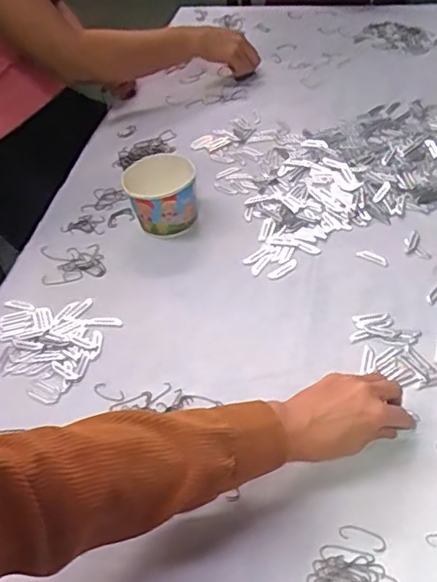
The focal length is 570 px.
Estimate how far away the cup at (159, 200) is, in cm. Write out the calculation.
Edge pixels: (160, 153), (160, 237)
Physical size ~ 11.1 cm
Apparent size = 237 - 153 = 84 px
Distance from the camera = focal length * physical size / apparent size = 570 * 11.1 / 84 = 75.3 cm
